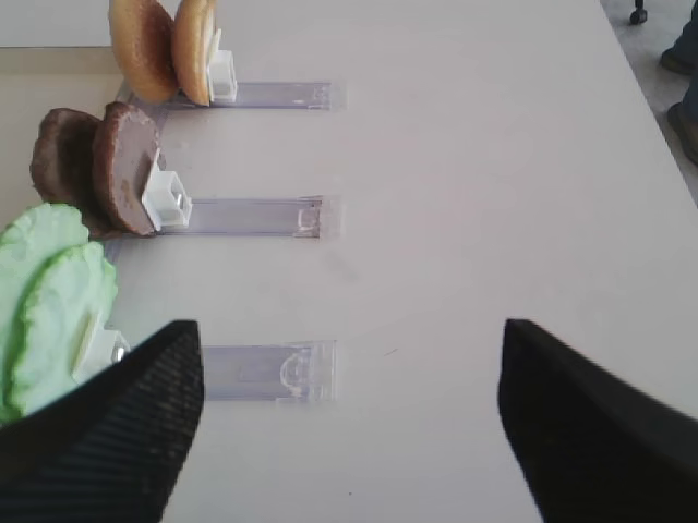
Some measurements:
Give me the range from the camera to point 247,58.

480 mm

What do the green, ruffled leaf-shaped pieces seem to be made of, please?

They seem to be made of soft plastic or rubber.

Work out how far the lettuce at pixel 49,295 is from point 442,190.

257 mm

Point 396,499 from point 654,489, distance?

218 mm

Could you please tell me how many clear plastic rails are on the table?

Three rails

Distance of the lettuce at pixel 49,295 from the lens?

223 mm

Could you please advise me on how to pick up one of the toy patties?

Grip its white block gently

